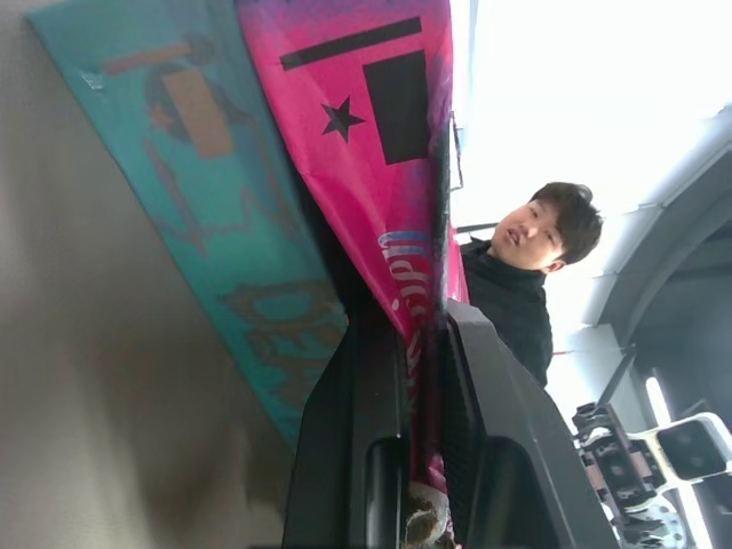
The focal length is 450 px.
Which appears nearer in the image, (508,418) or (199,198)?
(508,418)

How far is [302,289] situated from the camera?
9.5 cm

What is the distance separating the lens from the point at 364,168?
0.075m

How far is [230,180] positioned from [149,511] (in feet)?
0.203

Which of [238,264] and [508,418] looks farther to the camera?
[238,264]

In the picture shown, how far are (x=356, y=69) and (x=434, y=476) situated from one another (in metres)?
0.073

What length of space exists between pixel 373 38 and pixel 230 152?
0.107ft

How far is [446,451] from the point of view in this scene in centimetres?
7.9

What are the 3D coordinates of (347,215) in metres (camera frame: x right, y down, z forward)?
(-0.003, -0.010, 0.075)

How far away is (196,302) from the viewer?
0.099 metres

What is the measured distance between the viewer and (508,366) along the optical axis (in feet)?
0.238

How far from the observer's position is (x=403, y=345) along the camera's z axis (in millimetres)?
77

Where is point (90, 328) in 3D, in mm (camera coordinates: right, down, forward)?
(-47, 9, 77)

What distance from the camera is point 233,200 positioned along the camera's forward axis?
0.283 feet

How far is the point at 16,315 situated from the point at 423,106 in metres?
0.070

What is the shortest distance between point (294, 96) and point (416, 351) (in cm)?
4.8

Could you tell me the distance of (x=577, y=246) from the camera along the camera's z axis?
938 millimetres

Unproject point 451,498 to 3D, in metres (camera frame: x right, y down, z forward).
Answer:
(0.015, 0.038, 0.076)

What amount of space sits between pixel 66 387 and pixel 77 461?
12 mm

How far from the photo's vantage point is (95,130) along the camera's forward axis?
8.3 centimetres
